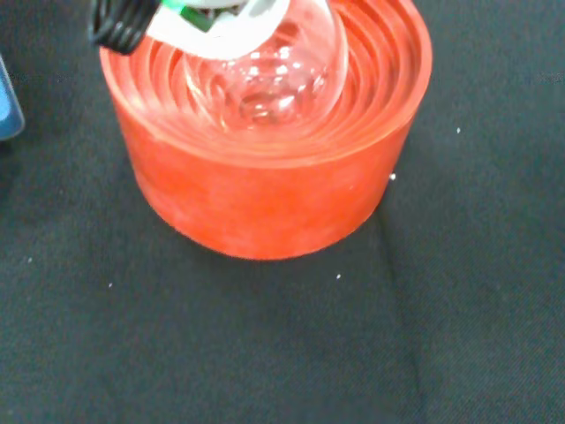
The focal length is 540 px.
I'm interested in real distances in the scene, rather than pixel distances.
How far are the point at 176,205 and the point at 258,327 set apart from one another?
0.145 ft

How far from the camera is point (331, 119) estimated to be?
6.44 inches

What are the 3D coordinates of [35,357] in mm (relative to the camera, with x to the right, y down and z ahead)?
(-70, 41, 153)

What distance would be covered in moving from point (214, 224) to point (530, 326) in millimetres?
103

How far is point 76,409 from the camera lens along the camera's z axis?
0.147m

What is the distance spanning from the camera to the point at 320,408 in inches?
6.01

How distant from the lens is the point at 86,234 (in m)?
0.174

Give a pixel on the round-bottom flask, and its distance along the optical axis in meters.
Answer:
(264, 79), 0.157 meters

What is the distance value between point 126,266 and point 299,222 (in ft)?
0.186

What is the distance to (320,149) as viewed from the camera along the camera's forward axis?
0.468 ft

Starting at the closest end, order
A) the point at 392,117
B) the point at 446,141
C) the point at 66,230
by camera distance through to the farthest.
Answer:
1. the point at 392,117
2. the point at 66,230
3. the point at 446,141

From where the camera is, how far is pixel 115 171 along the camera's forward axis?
7.32 inches

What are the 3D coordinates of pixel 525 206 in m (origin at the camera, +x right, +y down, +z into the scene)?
(0.085, -0.002, 0.192)

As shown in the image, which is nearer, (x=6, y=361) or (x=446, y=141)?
(x=6, y=361)

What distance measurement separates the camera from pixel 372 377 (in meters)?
0.158

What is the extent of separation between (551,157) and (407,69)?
8.1cm

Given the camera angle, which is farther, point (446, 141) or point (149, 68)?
point (446, 141)

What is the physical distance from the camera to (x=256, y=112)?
16.1 centimetres
